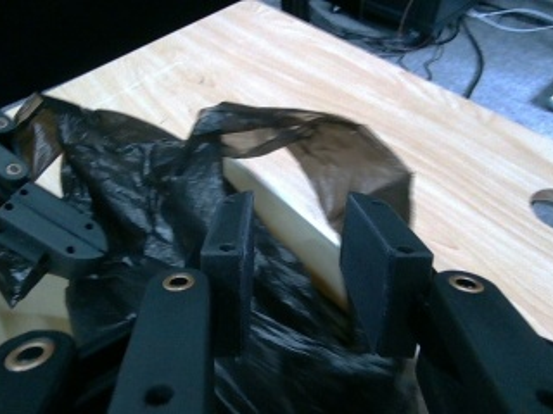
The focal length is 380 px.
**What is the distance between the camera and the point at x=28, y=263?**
Roughly 13.8 cm

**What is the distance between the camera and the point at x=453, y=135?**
Roughly 41.7 cm

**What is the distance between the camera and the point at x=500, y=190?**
Roughly 36.9 cm

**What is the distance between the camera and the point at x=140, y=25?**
Roughly 101.1 cm

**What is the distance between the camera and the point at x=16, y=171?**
Roughly 14.0 cm

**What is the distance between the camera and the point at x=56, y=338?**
Roughly 5.6 cm

